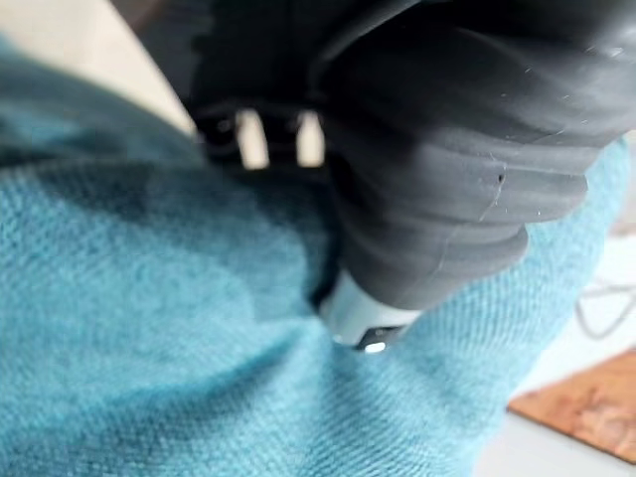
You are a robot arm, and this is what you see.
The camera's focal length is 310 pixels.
depth reading for the surface at [432, 426]: 10 centimetres
camera-to-surface at [395, 188] distance: 7 centimetres
Euclidean distance the surface at [344, 373] to the surface at [454, 243]: 6 centimetres
depth at the surface at [382, 416]: 10 centimetres
lens-to-surface at [454, 243] distance: 7 centimetres
camera range to the surface at [499, 176]: 6 centimetres
depth reading for the surface at [344, 373]: 10 centimetres
the surface at [316, 91] z distance from camera: 8 centimetres
